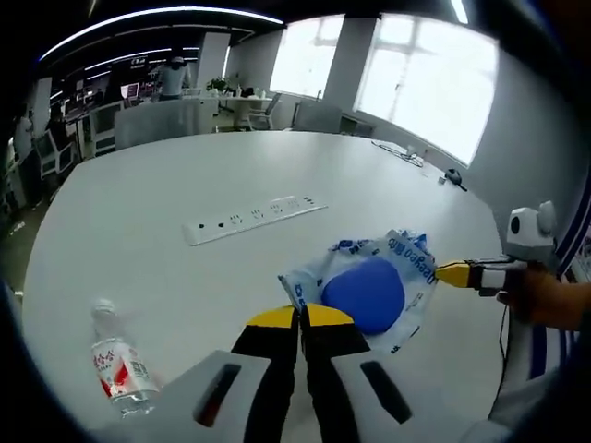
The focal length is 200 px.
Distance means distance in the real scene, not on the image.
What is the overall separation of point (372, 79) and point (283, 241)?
2799 millimetres

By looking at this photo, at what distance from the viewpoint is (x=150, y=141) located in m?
0.620

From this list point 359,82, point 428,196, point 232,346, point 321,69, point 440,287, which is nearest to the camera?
point 232,346

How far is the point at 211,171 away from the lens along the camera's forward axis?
0.449 m

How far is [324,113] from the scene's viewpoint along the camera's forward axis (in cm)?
181.4

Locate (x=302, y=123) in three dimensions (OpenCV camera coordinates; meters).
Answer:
(0.019, -1.031, 1.909)

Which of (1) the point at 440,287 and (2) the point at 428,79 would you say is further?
(2) the point at 428,79

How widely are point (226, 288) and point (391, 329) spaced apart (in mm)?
192

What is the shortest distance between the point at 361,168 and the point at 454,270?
0.593 meters

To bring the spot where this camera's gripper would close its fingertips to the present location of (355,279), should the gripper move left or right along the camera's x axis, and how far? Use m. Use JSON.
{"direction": "right", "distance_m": 0.052}

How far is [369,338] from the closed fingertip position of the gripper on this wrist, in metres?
0.079

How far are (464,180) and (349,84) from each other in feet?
6.652

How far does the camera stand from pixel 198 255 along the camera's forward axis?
0.813 ft

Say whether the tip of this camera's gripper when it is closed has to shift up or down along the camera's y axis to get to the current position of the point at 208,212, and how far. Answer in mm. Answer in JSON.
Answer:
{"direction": "up", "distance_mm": 62}

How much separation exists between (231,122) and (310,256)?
15.121ft

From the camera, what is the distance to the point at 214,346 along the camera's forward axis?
15.8cm

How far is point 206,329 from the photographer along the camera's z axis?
6.75 inches

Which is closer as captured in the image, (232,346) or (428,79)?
(232,346)

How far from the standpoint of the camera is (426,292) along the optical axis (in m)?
0.177

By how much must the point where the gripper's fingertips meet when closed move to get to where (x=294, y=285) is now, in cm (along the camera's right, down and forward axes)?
(-0.2, -0.6, 0.2)

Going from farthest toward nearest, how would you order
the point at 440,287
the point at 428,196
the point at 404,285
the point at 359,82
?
the point at 359,82 → the point at 428,196 → the point at 440,287 → the point at 404,285

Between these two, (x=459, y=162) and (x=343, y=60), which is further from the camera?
(x=343, y=60)

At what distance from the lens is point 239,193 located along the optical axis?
39.3cm

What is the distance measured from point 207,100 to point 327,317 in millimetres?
3133

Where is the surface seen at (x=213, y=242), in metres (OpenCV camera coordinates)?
(-0.132, 0.035, 0.275)

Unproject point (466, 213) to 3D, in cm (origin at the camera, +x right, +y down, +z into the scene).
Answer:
(79.5, -2.7, 67.8)

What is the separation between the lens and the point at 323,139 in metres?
0.950
